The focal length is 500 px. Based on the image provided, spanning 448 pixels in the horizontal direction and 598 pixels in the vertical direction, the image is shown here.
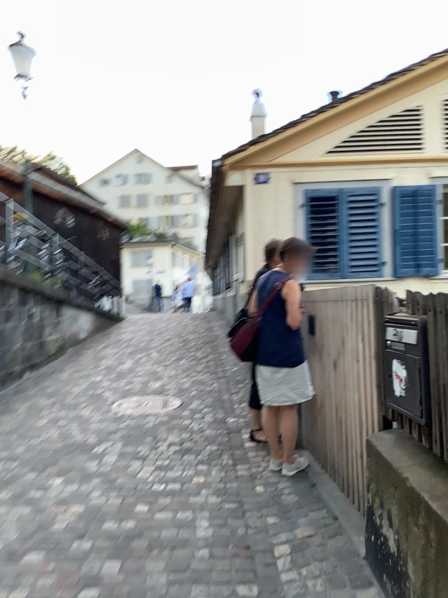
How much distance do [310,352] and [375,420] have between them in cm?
114

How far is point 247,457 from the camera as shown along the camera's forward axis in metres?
3.62

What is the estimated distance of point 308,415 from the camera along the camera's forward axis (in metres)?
3.65

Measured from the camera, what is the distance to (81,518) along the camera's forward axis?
2746 millimetres

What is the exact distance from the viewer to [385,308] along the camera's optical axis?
2.11 metres

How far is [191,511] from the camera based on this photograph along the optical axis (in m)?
2.84

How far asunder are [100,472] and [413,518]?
228cm

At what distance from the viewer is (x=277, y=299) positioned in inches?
133

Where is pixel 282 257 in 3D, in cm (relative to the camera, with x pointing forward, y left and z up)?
(344, -41, 25)

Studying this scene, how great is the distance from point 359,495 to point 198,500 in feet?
3.30

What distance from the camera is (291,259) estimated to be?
3412mm

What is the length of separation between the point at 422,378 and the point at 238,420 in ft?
9.33

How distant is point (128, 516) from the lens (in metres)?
2.78

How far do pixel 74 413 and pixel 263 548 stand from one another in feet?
8.93

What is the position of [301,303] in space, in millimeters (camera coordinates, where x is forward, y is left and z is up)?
(3355, -526, -75)

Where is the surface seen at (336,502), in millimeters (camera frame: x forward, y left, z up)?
(2785, -632, -1172)

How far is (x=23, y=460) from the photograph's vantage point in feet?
11.7

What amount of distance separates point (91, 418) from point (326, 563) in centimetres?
282
